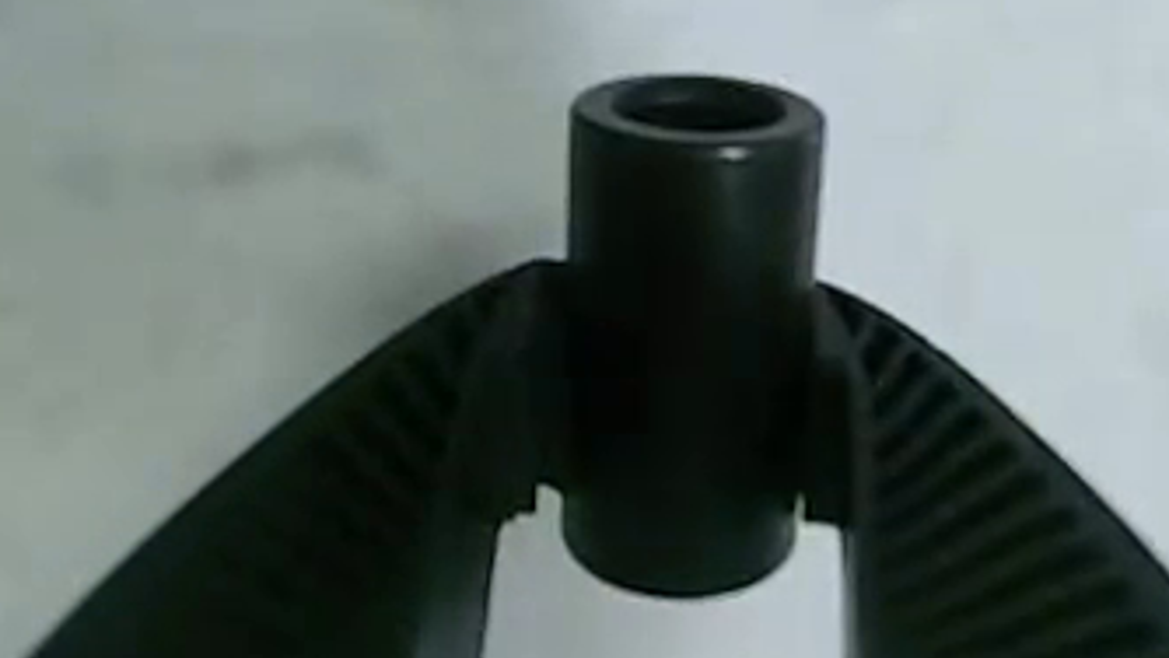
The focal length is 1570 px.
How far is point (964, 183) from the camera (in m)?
0.16
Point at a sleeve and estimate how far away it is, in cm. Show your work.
Position in the image: (694, 187)
Edge pixels: (679, 597), (701, 79)
Apparent size = sqrt((701 - 679)**2 + (597 - 79)**2) = 518 px
Actual size ~ 4.3 cm
Depth = focal length * actual size / apparent size = 1570 * 4.3 / 518 = 13.0 cm
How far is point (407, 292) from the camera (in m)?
0.15
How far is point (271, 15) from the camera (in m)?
0.15
